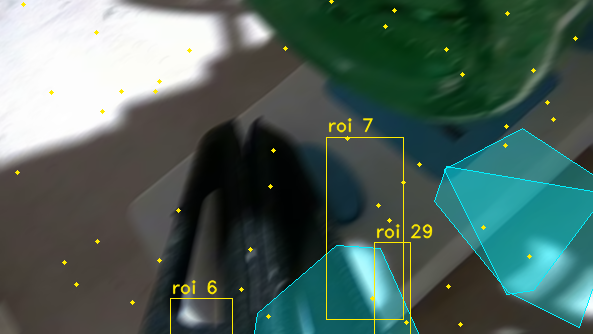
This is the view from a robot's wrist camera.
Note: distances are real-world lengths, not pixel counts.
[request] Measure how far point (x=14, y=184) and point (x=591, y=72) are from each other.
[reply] Straight-line distance, point (x=14, y=184) to point (x=591, y=72): 6.3 inches.
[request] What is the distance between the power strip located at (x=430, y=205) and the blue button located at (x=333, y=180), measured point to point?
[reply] The Euclidean distance from the power strip located at (x=430, y=205) to the blue button located at (x=333, y=180) measures 0.8 inches.
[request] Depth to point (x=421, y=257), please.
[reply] In camera coordinates, point (x=421, y=257) has a depth of 5.1 inches.
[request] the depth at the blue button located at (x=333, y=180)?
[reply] The blue button located at (x=333, y=180) lies at roughly 5.3 inches from the camera.
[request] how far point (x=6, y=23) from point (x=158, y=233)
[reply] Point (x=6, y=23) and point (x=158, y=233) sit about 4.6 inches from each other.
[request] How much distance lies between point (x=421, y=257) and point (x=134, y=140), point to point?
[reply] In the real scene, point (x=421, y=257) and point (x=134, y=140) are separated by 3.7 inches, point to point.
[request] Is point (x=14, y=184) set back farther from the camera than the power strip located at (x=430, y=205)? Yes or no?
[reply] Yes
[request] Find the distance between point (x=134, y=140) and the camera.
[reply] In this image, the depth of point (x=134, y=140) is roughly 7.1 inches.
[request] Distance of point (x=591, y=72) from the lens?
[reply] Relative to the camera, point (x=591, y=72) sits at a depth of 5.7 inches.
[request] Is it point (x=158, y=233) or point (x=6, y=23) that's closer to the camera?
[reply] Of the two, point (x=158, y=233) and point (x=6, y=23), the one nearest the camera is point (x=158, y=233).
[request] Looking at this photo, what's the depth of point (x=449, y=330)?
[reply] Point (x=449, y=330) lies at roughly 6.1 inches from the camera.
